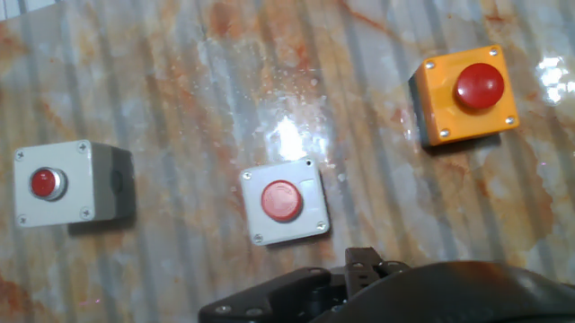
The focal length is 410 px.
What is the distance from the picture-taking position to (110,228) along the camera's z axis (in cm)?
44.6

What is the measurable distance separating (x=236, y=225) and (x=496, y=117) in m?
0.28

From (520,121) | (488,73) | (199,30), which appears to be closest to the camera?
(488,73)

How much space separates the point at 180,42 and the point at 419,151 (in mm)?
291

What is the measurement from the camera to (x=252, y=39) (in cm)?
45.6

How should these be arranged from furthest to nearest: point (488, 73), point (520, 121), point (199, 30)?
point (199, 30) > point (520, 121) > point (488, 73)

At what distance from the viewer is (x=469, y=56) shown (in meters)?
0.37

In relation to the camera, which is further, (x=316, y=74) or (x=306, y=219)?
(x=316, y=74)

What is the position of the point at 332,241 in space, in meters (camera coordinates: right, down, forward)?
(0.042, 0.083, 0.429)

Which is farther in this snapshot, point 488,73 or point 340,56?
point 340,56

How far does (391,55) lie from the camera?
17.46 inches

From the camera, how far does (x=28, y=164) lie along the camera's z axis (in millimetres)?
371

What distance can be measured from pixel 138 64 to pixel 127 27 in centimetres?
4.6

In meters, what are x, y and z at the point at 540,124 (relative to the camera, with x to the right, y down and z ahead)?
(0.258, -0.041, 0.425)

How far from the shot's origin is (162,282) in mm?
436

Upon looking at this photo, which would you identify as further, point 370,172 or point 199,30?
point 199,30

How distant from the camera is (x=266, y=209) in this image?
34.4 cm

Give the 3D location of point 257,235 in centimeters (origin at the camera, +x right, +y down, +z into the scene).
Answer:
(-3.3, 6.6, 36.8)

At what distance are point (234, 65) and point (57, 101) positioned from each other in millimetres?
207

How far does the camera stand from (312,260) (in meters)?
0.43

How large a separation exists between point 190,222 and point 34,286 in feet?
0.60

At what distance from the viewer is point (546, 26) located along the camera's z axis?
43.4 centimetres

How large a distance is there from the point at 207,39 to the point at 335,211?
0.789 feet
